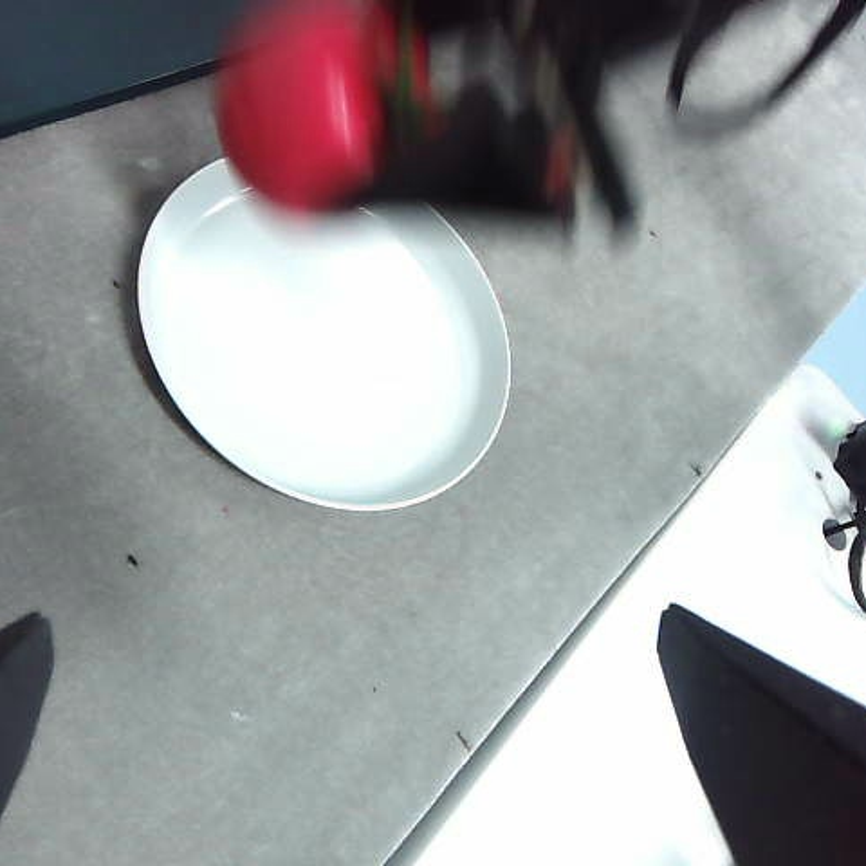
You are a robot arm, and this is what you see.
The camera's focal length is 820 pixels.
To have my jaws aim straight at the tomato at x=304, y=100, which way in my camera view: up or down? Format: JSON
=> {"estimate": "up"}
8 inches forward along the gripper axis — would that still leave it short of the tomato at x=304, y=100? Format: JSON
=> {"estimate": false}
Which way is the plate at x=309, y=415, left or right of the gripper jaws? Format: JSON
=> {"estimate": "left"}
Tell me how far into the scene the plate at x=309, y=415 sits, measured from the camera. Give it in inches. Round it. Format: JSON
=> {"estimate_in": 15}
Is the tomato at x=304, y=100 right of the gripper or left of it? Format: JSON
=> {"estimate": "left"}
